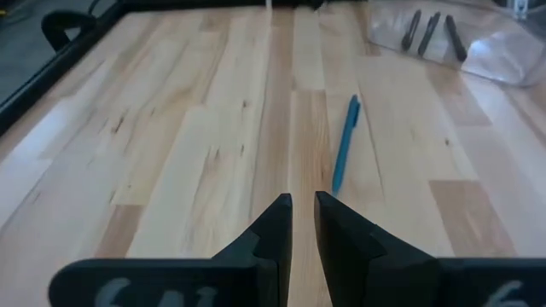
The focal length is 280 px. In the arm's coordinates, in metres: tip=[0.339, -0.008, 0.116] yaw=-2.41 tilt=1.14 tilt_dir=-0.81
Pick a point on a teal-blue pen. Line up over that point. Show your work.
Teal-blue pen: pixel (351, 119)
Spot straight below the gripper: (299, 305)
Gap right in the image ≈ 0.071 m
Gap up in the image ≈ 0.191 m
Image right, in the arm's axes = (cos(yaw), sin(yaw)) = (cos(-2.41), sin(-2.41)) = (-0.744, -0.668)
Image up, in the arm's axes = (-sin(yaw), cos(yaw)) = (0.668, -0.744)
Move = gap right * image right + gap up * image up = 0.071 * (-0.744, -0.668) + 0.191 * (0.668, -0.744) = (0.075, -0.190) m
New position = tip + move = (0.339, -0.008) + (0.075, -0.190) = (0.414, -0.198) m
Distance to move = sqrt(0.075^2 + (-0.190)^2) = 0.204 m
Lined up to begin with (within 0.02 m)? 0.204 >= 0.02, so no
